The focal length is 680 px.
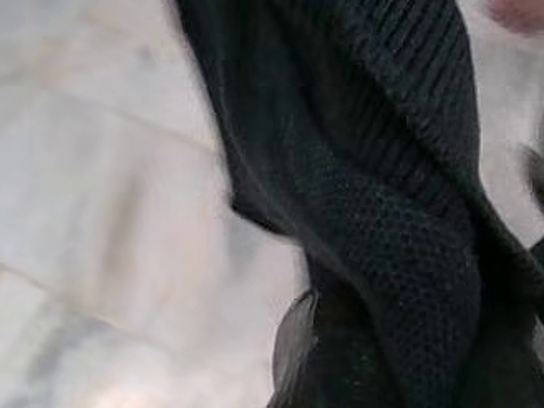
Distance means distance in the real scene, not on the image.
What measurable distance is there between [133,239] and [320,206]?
100.6 centimetres

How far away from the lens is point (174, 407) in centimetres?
92.7

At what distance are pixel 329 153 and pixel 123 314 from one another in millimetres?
978

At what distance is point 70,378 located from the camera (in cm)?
100.0

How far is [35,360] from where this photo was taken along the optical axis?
1.03 metres

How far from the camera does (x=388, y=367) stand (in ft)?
0.20

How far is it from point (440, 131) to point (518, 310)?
0.068ft

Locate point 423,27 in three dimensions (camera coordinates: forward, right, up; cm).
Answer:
(6.5, 1.5, 1.7)

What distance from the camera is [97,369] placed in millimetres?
991

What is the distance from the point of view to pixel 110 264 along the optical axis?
1051 mm

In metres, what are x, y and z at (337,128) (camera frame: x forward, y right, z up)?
(0.071, 0.007, 0.008)

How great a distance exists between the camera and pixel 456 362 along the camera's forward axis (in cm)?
6.0

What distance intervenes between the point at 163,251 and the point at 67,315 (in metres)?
0.18

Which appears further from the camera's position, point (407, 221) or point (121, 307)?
point (121, 307)

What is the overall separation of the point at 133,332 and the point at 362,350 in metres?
0.97

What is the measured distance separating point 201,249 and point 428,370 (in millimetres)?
955

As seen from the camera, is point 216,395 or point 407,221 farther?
point 216,395

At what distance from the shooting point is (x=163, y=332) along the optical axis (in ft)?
3.20

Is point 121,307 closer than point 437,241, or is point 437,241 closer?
point 437,241

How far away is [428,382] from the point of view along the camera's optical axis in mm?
59

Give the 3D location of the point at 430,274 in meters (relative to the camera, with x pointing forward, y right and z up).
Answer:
(0.062, 0.015, -0.007)
